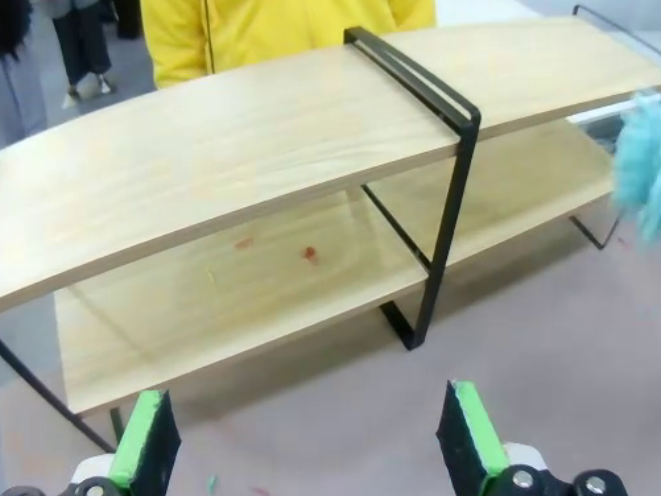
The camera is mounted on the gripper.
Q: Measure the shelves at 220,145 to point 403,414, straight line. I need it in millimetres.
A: 393
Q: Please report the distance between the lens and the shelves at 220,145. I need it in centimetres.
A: 37.1
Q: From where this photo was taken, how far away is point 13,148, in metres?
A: 0.385
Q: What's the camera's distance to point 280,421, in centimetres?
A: 56.3
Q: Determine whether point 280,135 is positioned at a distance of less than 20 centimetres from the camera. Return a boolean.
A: False
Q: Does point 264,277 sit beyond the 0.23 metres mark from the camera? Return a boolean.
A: True
